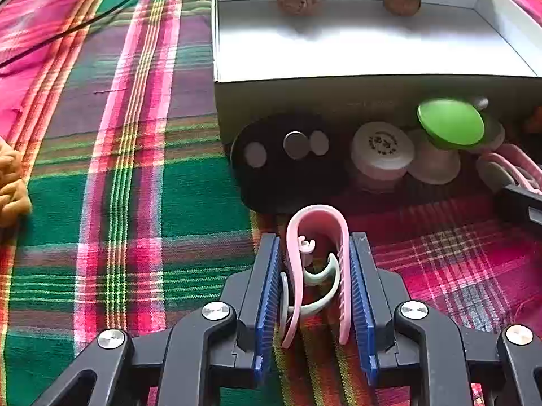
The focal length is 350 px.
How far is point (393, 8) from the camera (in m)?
0.24
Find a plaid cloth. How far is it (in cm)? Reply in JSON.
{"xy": [138, 226], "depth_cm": 12.7}
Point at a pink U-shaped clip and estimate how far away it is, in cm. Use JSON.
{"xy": [317, 219], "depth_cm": 12.1}
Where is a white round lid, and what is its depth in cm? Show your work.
Location: (383, 152)
Edges: (353, 137), (408, 164)
Apparent span = √((408 − 353)² + (164 − 137)²) = 61 px
Real span ≈ 2.5 cm
Depth = focal length × real span / apparent span = 350 × 2.5 / 61 = 14.3 cm
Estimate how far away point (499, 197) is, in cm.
14.5
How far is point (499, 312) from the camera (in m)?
0.12
